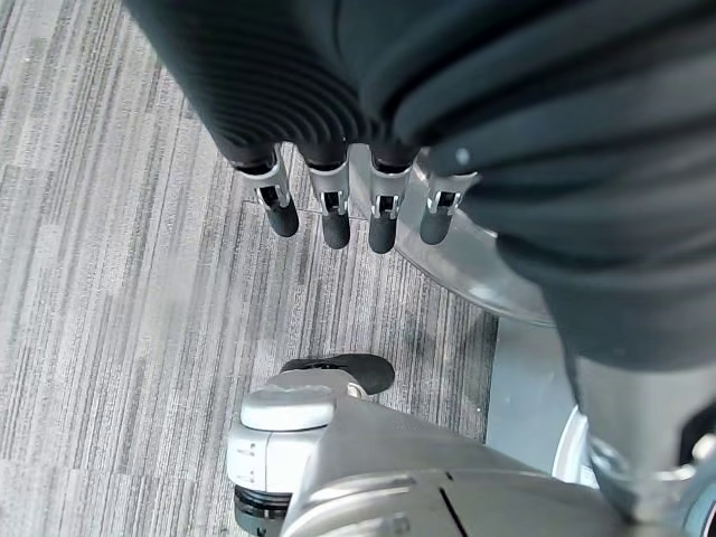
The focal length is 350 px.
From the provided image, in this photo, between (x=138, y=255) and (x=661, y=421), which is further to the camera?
(x=138, y=255)

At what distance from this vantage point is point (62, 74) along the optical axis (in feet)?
1.867

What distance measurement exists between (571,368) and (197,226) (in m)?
0.584

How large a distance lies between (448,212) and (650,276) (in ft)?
0.383

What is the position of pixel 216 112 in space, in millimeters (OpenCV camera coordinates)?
(-34, -40, 79)

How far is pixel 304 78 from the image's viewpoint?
2.71 inches

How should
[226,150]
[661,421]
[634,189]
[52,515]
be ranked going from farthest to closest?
[52,515] > [226,150] > [661,421] > [634,189]

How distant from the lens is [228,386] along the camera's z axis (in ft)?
1.774

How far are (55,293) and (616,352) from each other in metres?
0.698

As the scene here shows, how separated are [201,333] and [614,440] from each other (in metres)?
0.560

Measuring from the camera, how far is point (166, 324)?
0.542 m

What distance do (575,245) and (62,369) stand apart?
68.4 centimetres

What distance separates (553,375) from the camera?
0.422 m

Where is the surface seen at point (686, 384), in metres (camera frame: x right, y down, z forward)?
(0.065, 0.019, 0.072)

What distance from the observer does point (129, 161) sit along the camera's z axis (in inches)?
22.19

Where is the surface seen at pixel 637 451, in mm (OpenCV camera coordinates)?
(63, 38, 81)

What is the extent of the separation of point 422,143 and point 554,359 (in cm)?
42.4

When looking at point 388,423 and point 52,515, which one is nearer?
point 388,423

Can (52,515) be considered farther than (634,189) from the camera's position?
Yes

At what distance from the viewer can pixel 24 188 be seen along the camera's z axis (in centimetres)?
54.6

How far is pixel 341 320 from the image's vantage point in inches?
22.21

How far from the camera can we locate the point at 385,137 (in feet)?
0.285

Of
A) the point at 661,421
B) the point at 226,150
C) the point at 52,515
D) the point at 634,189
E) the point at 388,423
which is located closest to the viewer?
the point at 634,189
